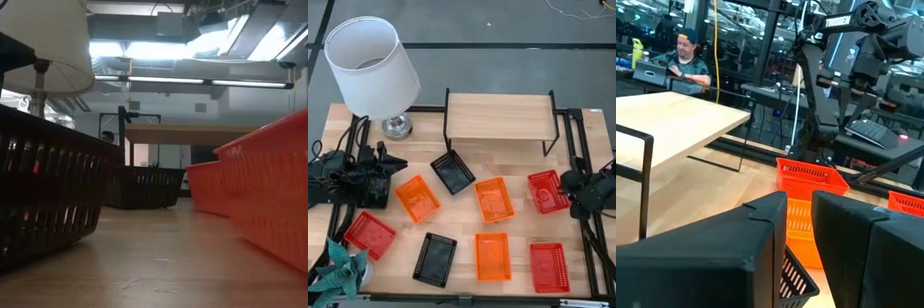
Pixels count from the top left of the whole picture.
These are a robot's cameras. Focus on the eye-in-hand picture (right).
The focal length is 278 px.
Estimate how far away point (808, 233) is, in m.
0.42
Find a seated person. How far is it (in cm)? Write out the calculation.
Position in the image: (688, 68)
Edges: (676, 49), (709, 83)
Apparent size = √((709 - 676)² + (83 - 49)²) = 47 px
True size ≈ 37.1 cm
Depth = focal length × true size / apparent size = 278 × 37.1 / 47 = 219.4 cm
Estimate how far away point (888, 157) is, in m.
0.81
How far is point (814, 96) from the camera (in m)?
0.70
